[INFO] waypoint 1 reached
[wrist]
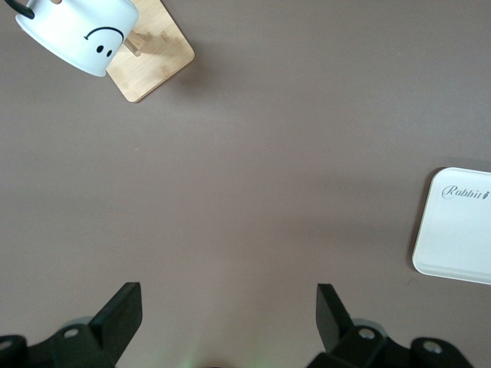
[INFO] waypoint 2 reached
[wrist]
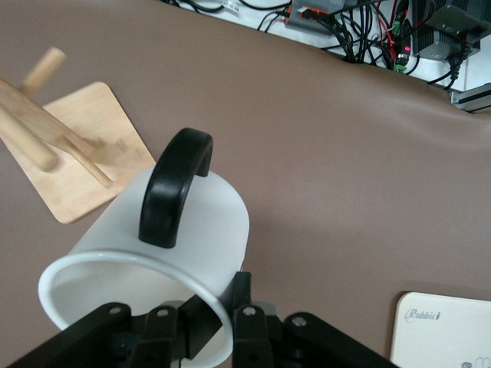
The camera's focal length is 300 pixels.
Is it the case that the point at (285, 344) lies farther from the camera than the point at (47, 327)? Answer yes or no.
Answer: No.
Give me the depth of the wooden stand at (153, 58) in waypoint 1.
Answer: 22.3 inches.
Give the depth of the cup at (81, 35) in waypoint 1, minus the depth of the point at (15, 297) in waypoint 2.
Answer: -4.4 inches.
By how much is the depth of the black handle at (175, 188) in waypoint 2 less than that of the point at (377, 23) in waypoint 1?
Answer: 16.2 inches.
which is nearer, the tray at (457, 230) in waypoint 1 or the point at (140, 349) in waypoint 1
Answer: The tray at (457, 230) in waypoint 1.
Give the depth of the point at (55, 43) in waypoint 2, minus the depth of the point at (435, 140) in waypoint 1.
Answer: -4.8 inches.
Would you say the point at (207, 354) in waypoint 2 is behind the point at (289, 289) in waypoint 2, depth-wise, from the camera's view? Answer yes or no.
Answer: No.
